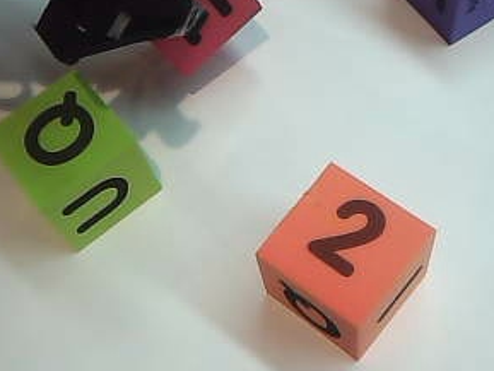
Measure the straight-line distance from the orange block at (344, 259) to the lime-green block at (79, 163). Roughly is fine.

12 centimeters

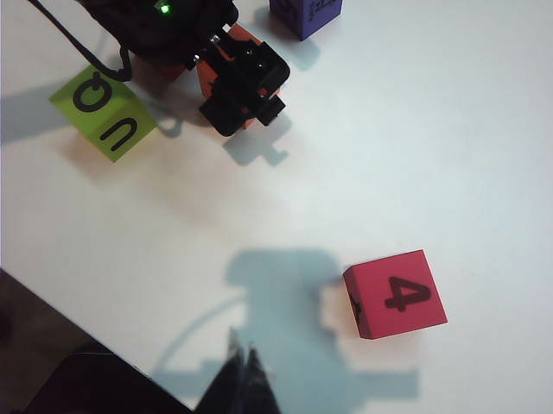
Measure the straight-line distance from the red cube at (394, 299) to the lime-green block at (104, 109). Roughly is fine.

26 centimeters

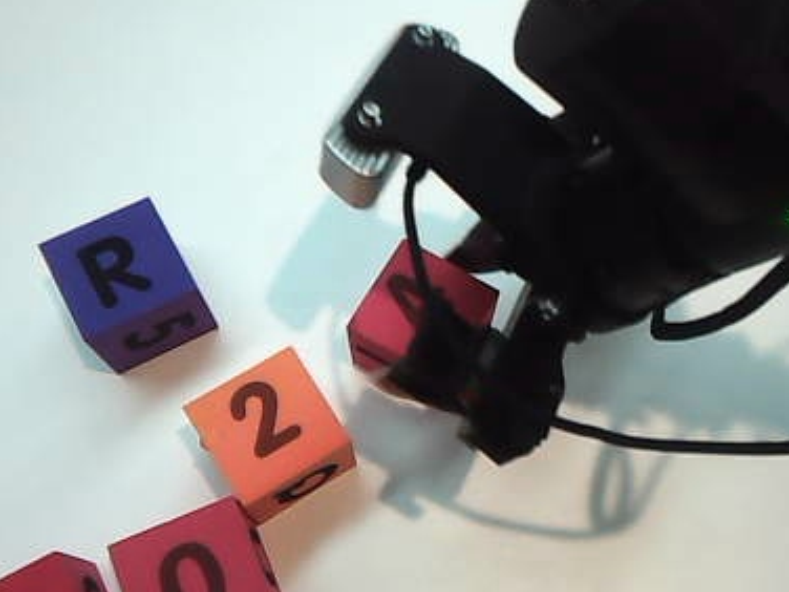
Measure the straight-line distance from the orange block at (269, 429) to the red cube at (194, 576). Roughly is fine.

6 centimeters

